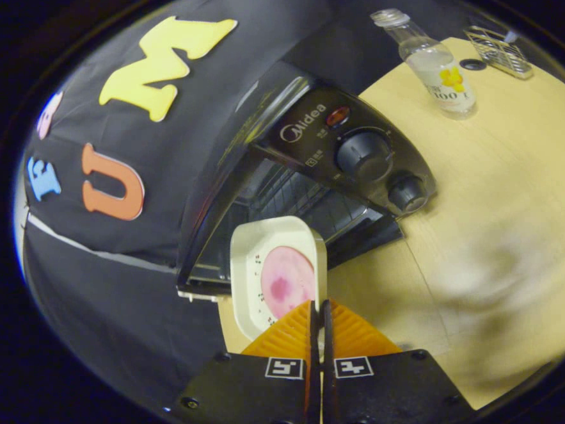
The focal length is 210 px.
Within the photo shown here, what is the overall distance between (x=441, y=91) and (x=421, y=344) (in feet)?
1.109

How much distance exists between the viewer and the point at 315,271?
0.132 meters

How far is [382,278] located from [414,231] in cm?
7.9

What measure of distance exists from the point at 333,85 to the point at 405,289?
0.236 metres

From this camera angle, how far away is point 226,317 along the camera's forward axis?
2.050 ft

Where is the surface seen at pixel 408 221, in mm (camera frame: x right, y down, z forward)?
(152, 13, 216)

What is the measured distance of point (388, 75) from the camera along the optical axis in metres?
0.308

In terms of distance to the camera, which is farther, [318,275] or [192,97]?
[192,97]

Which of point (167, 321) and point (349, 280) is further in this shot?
point (167, 321)

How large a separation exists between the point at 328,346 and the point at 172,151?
0.580m

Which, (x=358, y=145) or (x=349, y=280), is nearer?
(x=358, y=145)

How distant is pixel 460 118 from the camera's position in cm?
16.6

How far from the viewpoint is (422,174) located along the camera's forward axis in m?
0.150

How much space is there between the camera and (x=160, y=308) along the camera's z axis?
74.4cm

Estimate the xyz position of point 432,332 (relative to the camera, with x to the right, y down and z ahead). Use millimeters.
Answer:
(156, 150, 140)

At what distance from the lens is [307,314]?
0.118m

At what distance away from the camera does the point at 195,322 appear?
79.3cm

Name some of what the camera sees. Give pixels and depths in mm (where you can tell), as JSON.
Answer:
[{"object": "bottle", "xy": [437, 63]}, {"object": "plate", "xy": [247, 281]}, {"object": "electric oven", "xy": [315, 165], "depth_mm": 134}]
